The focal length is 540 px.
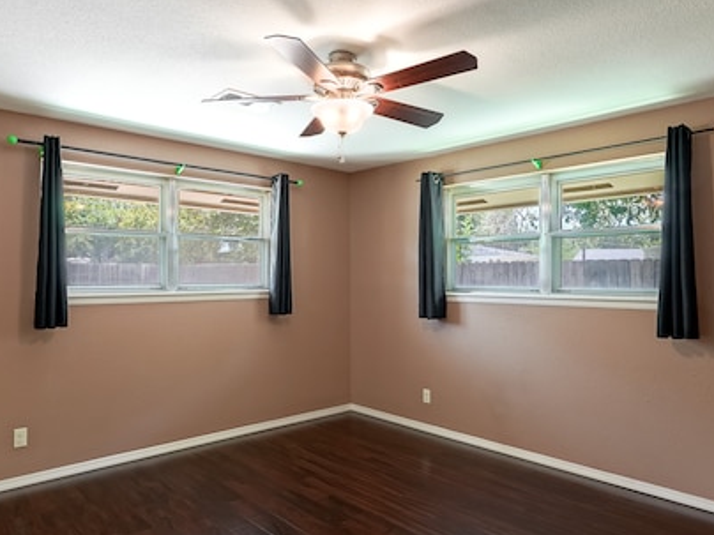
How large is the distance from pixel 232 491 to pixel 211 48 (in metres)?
2.61

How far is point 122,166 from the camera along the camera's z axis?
3.95 m

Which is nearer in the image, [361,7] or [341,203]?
[361,7]

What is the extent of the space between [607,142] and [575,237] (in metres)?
0.69

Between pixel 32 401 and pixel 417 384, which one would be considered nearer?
pixel 32 401

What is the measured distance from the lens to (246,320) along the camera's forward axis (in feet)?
15.3

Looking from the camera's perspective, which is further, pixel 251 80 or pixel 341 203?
pixel 341 203

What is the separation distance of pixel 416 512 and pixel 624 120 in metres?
2.86

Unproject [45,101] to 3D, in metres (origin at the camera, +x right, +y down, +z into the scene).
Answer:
(-1.93, -1.03, 3.30)

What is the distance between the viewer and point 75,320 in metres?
3.70

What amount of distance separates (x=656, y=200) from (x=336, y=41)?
240 centimetres

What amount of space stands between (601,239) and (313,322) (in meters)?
2.61

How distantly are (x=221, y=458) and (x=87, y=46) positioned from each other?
9.49 feet

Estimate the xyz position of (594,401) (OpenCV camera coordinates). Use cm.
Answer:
(163, 92, 374)

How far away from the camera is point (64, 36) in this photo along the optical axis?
2426mm

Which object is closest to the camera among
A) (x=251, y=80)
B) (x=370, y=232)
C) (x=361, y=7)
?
(x=361, y=7)

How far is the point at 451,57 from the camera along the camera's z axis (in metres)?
2.10

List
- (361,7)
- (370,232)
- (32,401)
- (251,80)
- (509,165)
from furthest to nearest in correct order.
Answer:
(370,232), (509,165), (32,401), (251,80), (361,7)

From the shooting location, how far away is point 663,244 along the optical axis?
3329 mm

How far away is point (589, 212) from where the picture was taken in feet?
12.8

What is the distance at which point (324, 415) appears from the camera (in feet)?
17.1

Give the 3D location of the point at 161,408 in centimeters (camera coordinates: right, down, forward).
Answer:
(-150, 109, 410)

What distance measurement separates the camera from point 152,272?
420 centimetres
